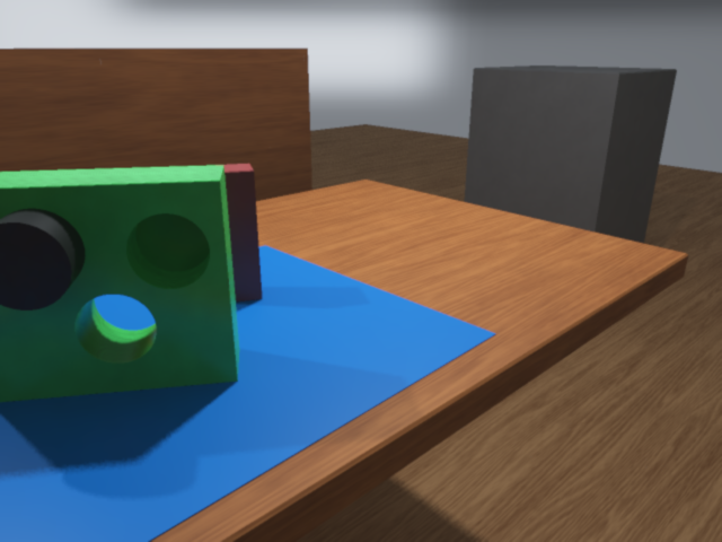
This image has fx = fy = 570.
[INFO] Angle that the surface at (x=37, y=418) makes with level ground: 0°
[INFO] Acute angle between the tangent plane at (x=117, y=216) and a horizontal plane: 90°
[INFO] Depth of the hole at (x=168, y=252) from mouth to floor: 3cm
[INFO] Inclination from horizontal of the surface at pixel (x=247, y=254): 90°
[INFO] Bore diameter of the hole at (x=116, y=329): 5cm
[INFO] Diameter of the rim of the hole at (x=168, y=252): 5cm
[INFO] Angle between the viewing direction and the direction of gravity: 69°
